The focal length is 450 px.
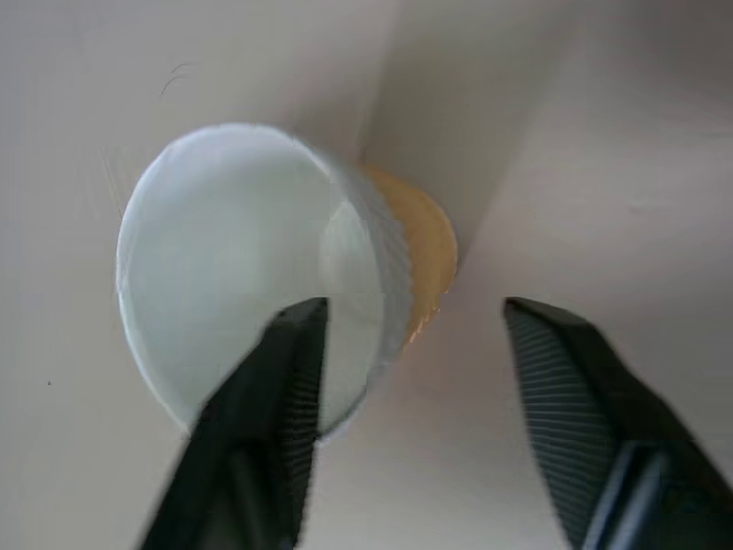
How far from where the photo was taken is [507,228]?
0.145 m

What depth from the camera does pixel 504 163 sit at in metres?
0.143

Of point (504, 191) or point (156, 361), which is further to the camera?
point (504, 191)

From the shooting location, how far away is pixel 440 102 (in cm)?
15.1

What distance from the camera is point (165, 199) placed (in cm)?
11.3

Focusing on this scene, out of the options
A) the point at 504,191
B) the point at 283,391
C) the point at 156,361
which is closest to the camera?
the point at 283,391

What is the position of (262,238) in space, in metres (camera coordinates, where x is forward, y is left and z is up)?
(0.143, 0.033, 0.012)

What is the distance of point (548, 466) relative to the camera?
8.2cm

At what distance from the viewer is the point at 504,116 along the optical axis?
0.142m

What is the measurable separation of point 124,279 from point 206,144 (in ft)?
0.130

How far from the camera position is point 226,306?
133 millimetres

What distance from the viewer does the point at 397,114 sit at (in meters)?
0.159

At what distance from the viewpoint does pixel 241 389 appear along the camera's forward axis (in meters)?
0.067

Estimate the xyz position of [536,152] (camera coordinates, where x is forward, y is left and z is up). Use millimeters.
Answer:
(139, -52, 38)

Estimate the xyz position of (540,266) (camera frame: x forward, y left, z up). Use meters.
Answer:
(0.140, -0.054, 0.003)

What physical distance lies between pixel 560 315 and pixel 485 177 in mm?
73

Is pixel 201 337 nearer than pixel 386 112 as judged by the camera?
Yes

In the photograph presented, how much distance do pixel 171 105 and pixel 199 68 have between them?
0.081 ft

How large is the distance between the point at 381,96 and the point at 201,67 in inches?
3.62

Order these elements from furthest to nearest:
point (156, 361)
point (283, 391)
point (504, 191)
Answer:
point (504, 191)
point (156, 361)
point (283, 391)

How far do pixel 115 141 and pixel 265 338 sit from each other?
0.689ft

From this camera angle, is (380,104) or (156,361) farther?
(380,104)

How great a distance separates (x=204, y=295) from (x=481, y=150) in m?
0.097
